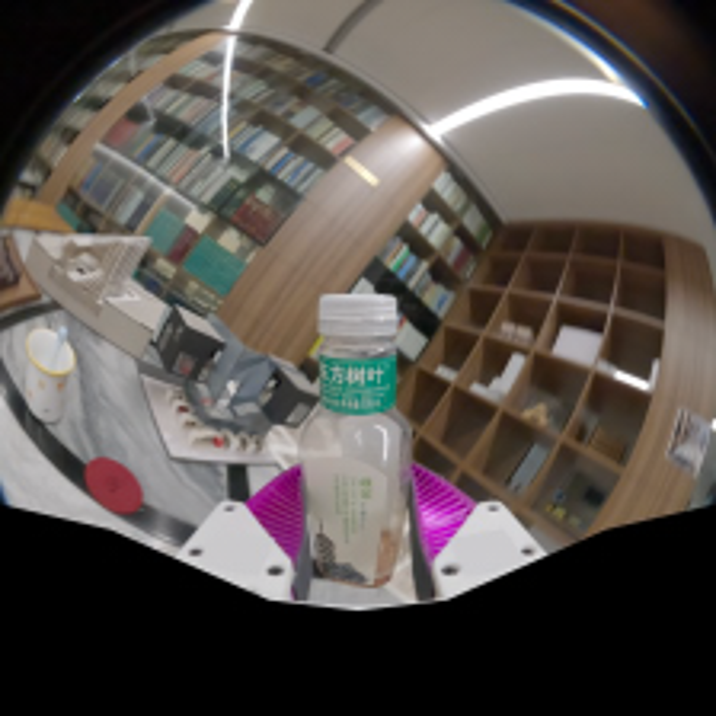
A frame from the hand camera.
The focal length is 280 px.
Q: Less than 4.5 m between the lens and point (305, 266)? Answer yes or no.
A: Yes
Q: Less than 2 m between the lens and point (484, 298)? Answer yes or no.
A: No
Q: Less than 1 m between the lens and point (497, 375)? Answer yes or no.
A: No
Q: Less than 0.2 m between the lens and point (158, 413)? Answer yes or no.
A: No
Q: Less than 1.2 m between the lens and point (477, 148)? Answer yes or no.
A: No
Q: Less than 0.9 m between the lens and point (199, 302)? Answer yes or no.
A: No
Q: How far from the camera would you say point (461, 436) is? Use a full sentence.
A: The scene depth at point (461, 436) is 2.36 m.
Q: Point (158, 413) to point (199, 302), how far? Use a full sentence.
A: The distance separating point (158, 413) and point (199, 302) is roughly 1.79 m.
